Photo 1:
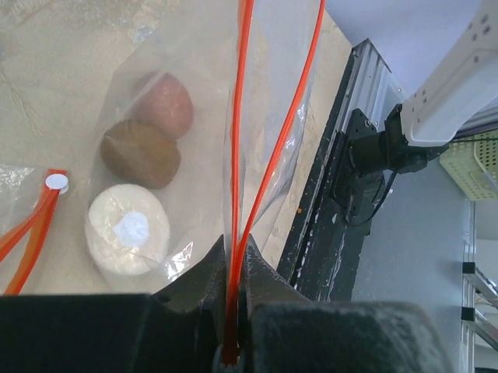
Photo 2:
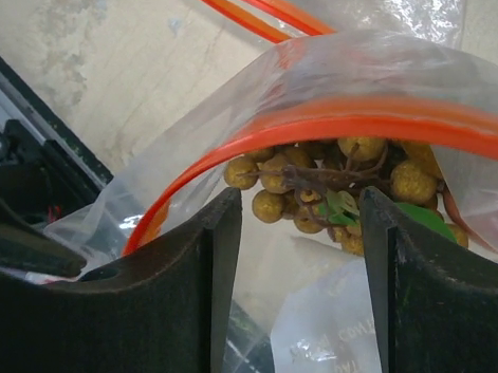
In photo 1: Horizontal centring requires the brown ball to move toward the right.
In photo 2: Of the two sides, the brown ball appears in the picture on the right.
